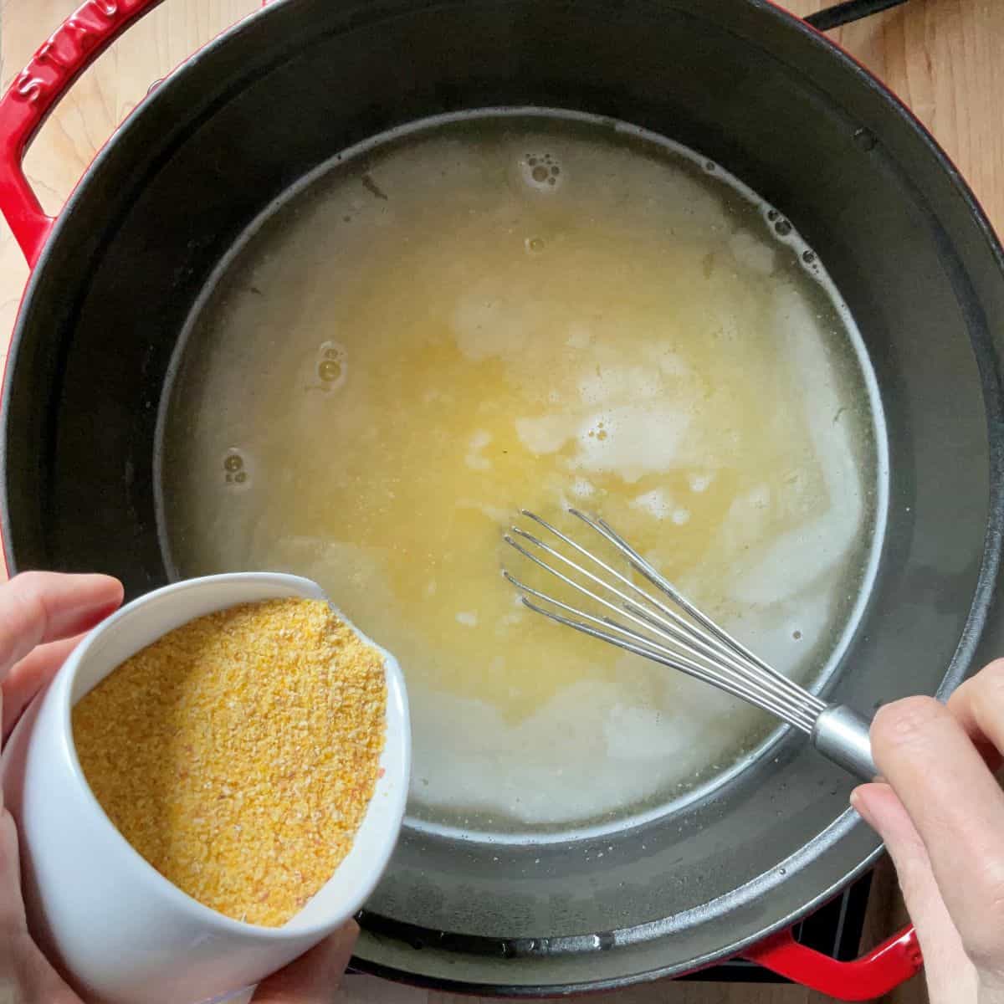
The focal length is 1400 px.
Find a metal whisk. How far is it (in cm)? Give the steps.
Position in the image: (681, 638)
Endpoints: (509, 533), (877, 771)
Size in pixels = sqrt((877 - 509)^2 + (771 - 533)^2) = 438 px
True size ≈ 12.5 cm
Distance from the camera = focal length * true size / size in pixels = 1400 * 12.5 / 438 = 40.0 cm
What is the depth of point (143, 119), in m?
0.36
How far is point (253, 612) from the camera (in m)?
0.33
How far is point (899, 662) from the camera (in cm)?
41.8
